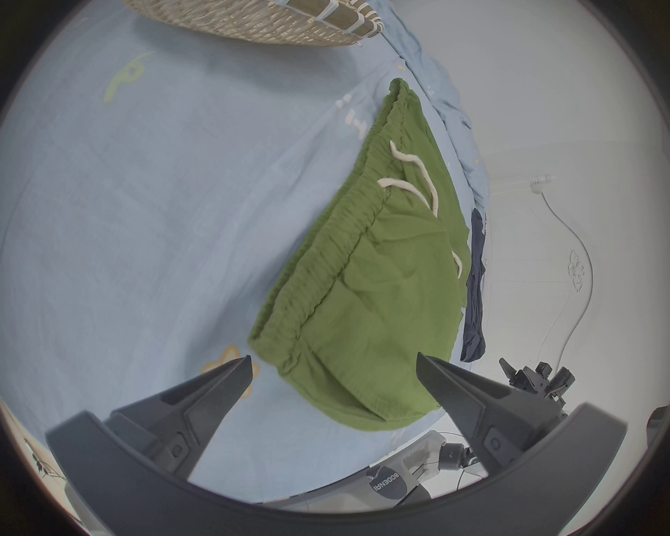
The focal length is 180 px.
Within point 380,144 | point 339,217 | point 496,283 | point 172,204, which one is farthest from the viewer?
point 496,283

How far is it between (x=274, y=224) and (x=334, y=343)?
0.090 meters

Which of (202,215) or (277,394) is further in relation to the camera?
(277,394)

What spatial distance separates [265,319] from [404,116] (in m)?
0.295

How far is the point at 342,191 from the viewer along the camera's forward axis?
0.144 metres

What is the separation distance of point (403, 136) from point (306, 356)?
249mm

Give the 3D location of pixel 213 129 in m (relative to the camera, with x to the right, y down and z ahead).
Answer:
(-0.074, -0.085, 0.080)

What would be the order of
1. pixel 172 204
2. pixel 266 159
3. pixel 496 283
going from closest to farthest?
pixel 172 204
pixel 266 159
pixel 496 283

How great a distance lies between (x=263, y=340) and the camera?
0.093 m

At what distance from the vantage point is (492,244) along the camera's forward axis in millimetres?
890

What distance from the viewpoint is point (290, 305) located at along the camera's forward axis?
0.104 metres

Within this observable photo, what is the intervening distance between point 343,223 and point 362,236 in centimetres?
1.9

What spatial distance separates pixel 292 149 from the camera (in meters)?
0.116

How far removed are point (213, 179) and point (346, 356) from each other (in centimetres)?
14.4

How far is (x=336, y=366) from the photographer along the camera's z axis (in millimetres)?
123

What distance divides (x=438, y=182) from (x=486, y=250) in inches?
38.06

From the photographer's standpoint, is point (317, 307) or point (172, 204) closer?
point (172, 204)

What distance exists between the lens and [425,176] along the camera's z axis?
19.6 cm

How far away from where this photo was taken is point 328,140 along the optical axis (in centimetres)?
13.7

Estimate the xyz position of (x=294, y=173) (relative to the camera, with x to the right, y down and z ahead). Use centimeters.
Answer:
(-2.9, -6.7, 11.8)

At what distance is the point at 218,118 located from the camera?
81 millimetres

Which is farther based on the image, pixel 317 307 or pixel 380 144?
pixel 380 144

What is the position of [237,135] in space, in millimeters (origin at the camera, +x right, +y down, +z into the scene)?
(-62, -84, 90)
